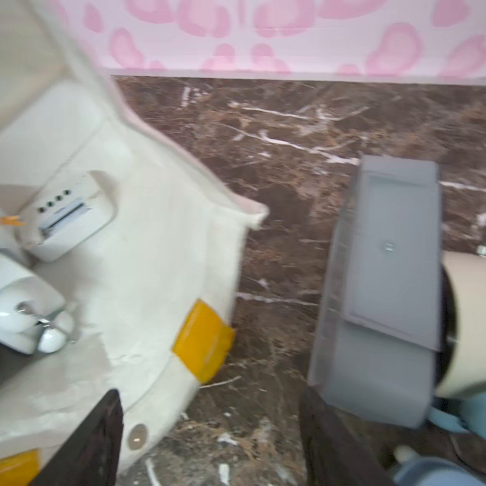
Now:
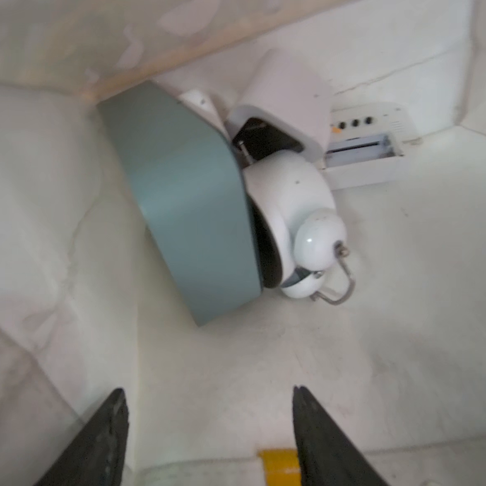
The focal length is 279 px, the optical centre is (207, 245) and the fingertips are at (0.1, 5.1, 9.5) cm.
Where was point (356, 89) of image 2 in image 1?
[61, 170]
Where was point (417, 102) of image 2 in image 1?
[109, 159]
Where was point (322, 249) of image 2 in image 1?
[9, 315]
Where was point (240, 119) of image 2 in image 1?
out of view
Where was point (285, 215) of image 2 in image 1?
out of view
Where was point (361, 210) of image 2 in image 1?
[101, 251]
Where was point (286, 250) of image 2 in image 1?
out of view
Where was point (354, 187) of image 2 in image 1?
[87, 238]
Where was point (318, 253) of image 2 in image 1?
[8, 319]
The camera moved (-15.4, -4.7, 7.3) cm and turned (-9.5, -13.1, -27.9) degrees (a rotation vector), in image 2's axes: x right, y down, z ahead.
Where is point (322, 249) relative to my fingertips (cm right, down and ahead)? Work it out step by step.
Same point in image 1: (9, 315)
Lens distortion: small
Corrected for the turn = (9, 315) rotated by (9.5, 13.1, 27.9) degrees = (93, 190)
Shift in x = 93 − 322 = -229 px
Pixels from centre = 93 − 207 = -114 px
Depth = (focal length × move right − pixels from centre × move ahead) ÷ shift = (279 × (-15.4) − (-114) × 7.3) ÷ (-229) = (-4296.6 − (-832.2)) ÷ (-229) = -3464.4 ÷ (-229) = 15.1 cm
Right of the camera = (x − centre x) × depth ÷ focal length = (322 − 207) × 15.1 ÷ 279 = 6.2 cm
Down from the camera = (y − centre y) × depth ÷ focal length = (249 − 245) × 15.1 ÷ 279 = 0.2 cm
Offset = (right, down, depth) − fingertips = (6.2, 0.2, 15.1) − (0.1, 5.1, 9.5) = (6.1, -4.9, 5.6) cm
Is that point where the fingertips would close? no
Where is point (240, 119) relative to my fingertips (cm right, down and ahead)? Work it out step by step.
Same point in image 1: out of view, so can't triangulate
Depth by eye ≈ 17.2 cm
Right of the camera ≈ 2.0 cm
Down from the camera ≈ -7.3 cm
Offset = (right, down, depth) − fingertips = (2.0, -7.3, 17.2) − (0.1, 5.1, 9.5) = (1.9, -12.4, 7.7) cm
Is that point where the fingertips would close? no
